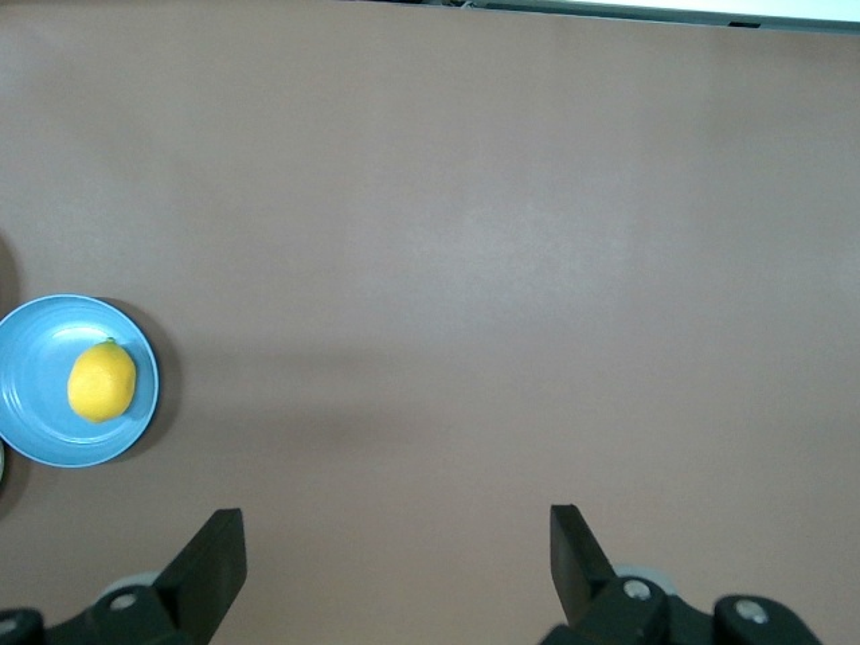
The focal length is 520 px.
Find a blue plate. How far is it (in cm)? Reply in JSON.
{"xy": [49, 329], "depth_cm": 59.7}
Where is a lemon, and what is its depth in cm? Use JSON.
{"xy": [100, 389], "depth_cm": 55.0}
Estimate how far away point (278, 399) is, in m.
0.619
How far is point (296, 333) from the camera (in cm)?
61.5
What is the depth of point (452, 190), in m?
0.611
